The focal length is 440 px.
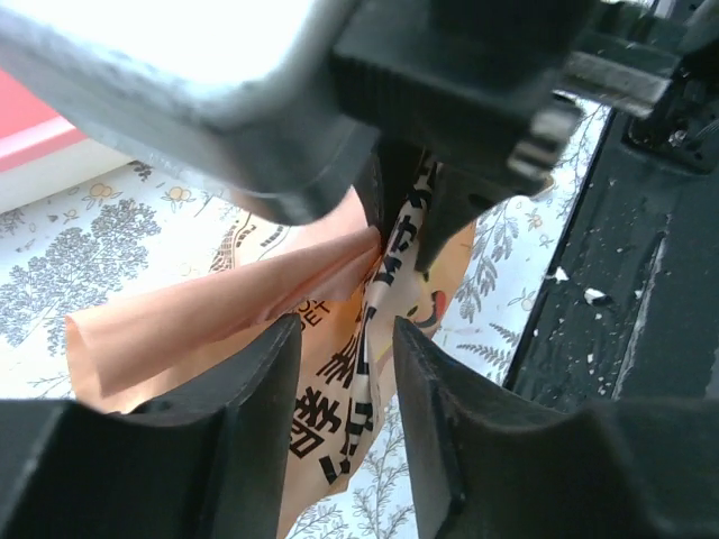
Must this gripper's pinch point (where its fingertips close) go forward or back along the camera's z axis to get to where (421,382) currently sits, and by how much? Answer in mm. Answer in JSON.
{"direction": "back", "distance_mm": 55}

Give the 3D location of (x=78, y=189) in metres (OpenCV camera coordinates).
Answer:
(-0.206, -0.064, 0.330)

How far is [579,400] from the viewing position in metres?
0.291

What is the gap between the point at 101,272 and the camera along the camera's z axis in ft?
1.023

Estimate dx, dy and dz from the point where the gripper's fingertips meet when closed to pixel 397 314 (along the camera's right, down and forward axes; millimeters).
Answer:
(19, -2, 18)

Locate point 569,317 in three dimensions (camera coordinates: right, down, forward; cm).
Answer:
(15.3, 3.1, 30.7)

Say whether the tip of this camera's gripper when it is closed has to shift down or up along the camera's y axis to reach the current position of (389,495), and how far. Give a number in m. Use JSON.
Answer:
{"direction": "down", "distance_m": 0.120}

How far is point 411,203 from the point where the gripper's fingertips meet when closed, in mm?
51

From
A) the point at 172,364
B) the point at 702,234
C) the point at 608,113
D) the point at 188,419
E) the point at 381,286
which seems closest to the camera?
the point at 188,419

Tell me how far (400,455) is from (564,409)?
0.114 m

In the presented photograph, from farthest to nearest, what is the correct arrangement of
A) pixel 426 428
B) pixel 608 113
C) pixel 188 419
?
pixel 608 113, pixel 426 428, pixel 188 419

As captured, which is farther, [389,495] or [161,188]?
[161,188]

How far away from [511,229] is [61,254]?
12.91 inches

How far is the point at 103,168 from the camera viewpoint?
1.041ft

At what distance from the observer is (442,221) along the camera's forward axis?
0.148 meters

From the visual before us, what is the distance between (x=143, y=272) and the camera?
0.312 metres

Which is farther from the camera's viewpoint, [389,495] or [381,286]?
[389,495]

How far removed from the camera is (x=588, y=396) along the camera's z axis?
0.291 m

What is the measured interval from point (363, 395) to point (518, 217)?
22.4 centimetres

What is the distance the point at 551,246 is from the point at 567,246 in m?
0.014

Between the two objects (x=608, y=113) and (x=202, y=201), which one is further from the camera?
(x=608, y=113)

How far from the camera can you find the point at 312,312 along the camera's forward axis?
16.2cm

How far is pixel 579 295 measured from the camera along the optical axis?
311 mm

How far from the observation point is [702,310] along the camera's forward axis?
305 millimetres

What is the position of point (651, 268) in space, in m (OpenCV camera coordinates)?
(0.217, -0.003, 0.315)

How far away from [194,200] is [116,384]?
9.75 inches

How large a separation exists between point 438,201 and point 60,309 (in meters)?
0.287
